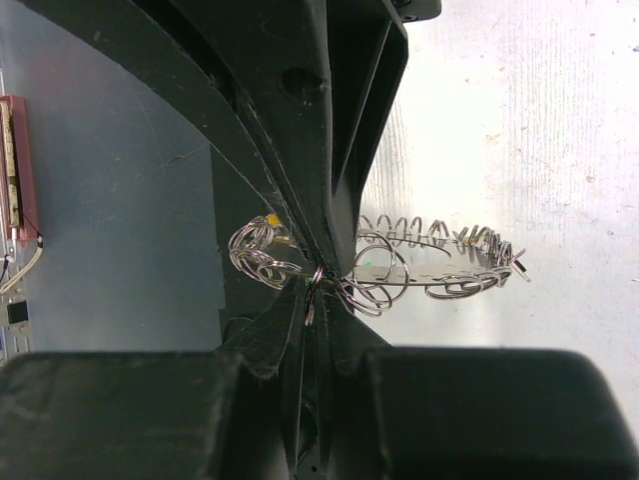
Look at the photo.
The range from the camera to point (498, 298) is 32.8 centimeters.
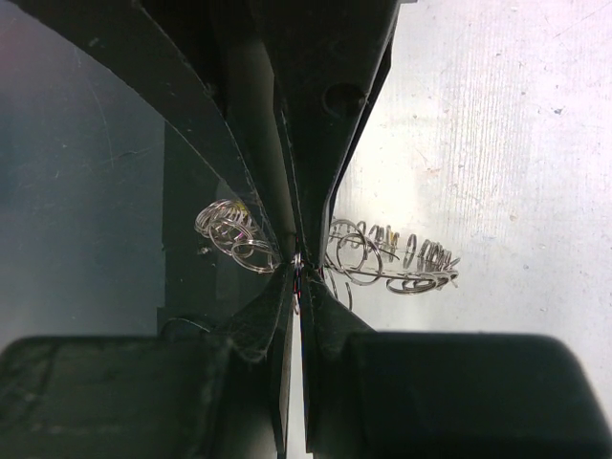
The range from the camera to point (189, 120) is 8.1 centimeters.
